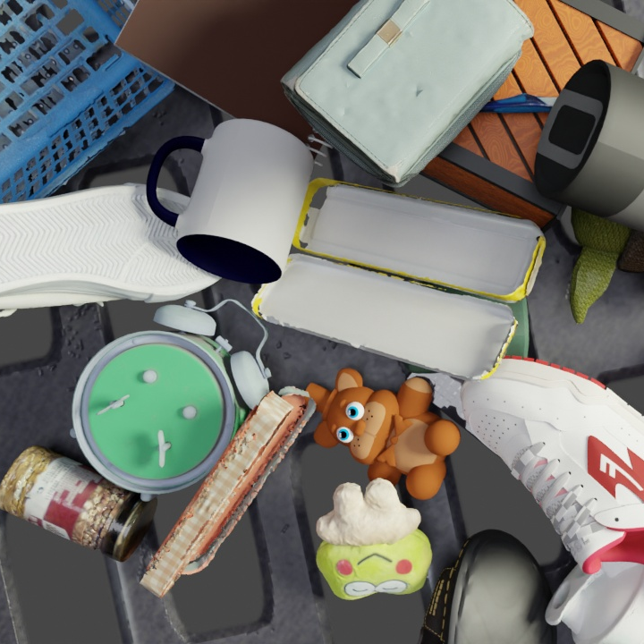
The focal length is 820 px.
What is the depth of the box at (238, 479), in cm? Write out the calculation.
Edges: (299, 389), (154, 595)
True size ≈ 19.2 cm
Apparent size = sqrt((299 - 154)^2 + (595 - 389)^2) = 252 px
Distance = focal length * true size / apparent size = 820 * 19.2 / 252 = 62.5 cm
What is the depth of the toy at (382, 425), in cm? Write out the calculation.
Edges: (313, 433), (460, 433)
True size ≈ 11.5 cm
Apparent size = 460 - 313 = 147 px
Distance = focal length * true size / apparent size = 820 * 11.5 / 147 = 64.1 cm
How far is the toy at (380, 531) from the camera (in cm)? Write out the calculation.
Edges: (373, 479), (373, 594)
True size ≈ 8.9 cm
Apparent size = 594 - 479 = 115 px
Distance = focal length * true size / apparent size = 820 * 8.9 / 115 = 63.5 cm
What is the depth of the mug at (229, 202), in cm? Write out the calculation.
Edges: (145, 188), (307, 188)
True size ≈ 12.0 cm
Apparent size = 307 - 145 = 162 px
Distance = focal length * true size / apparent size = 820 * 12.0 / 162 = 60.7 cm
